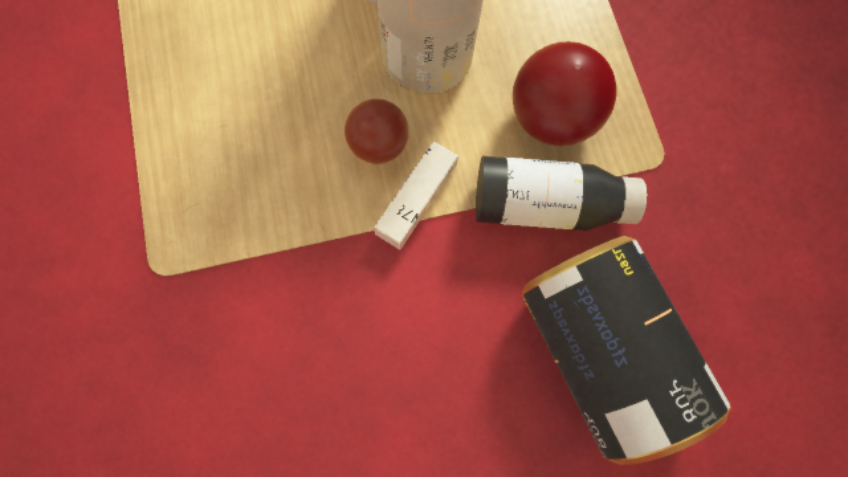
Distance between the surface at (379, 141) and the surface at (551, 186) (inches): 4
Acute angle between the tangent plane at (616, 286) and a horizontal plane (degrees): 1
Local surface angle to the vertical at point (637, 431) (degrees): 51
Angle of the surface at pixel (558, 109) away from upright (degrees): 42
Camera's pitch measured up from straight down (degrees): 15
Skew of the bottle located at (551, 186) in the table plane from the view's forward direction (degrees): 89
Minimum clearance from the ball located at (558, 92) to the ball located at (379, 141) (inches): 3
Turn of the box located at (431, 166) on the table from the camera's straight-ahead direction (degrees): 28
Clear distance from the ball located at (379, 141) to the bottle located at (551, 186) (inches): 2
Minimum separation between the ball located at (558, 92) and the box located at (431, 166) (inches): 2
